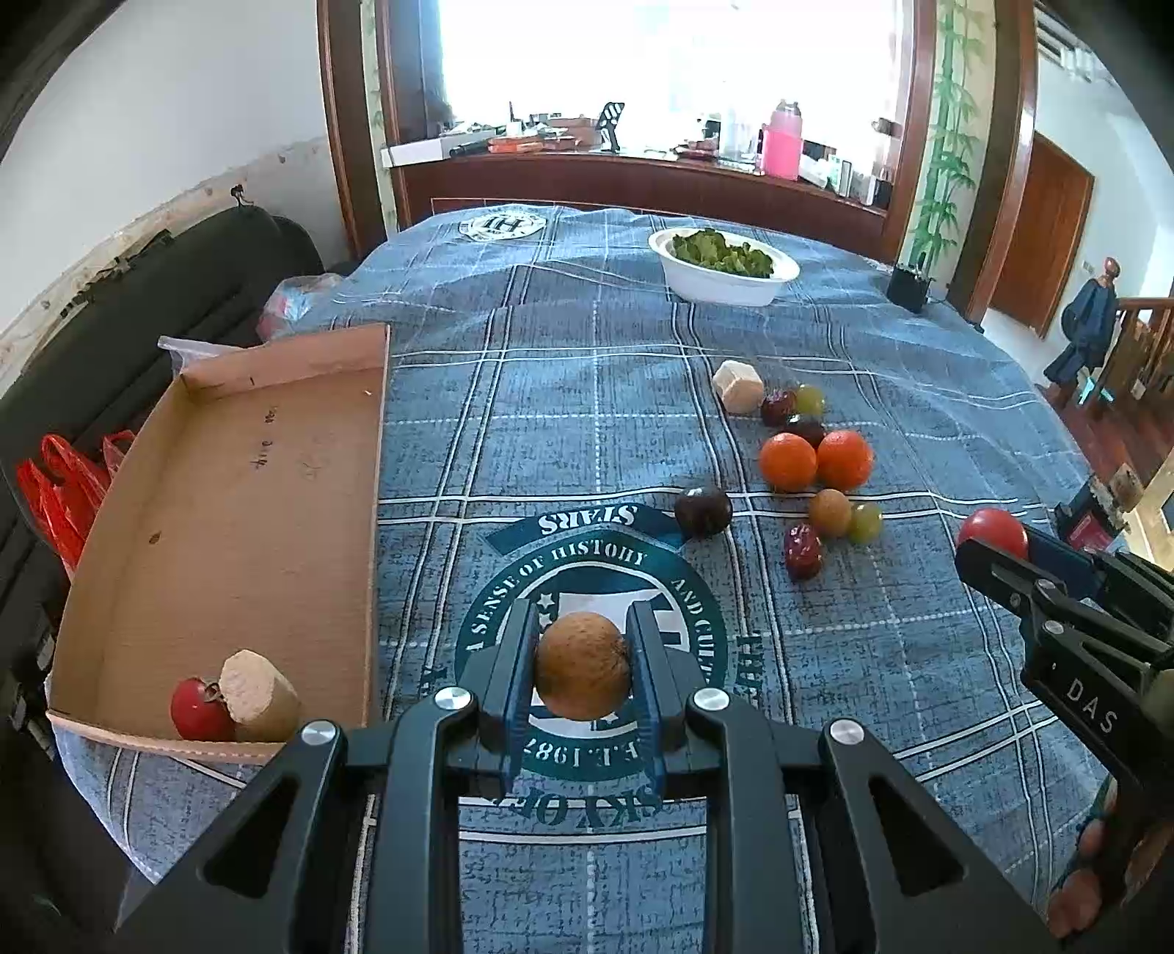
What's the depth of the dark plum at (703, 510) in this frame?
around 8.4 inches
What's the depth of the cardboard tray at (221, 514) in this frame?
around 8.4 inches
What's the depth of the pale cut chunk at (259, 696) in this frame?
around 5.0 inches
What's the depth of the printed round emblem at (587, 550) in this frame?
around 8.5 inches
What's the depth of the brown fruit at (830, 512) in this frame?
around 8.3 inches
What's the depth of the red date at (802, 550) in this frame?
around 7.8 inches
With the gripper opened to 2 inches, will the dark plum at (703, 510) fit between the fingers?
yes
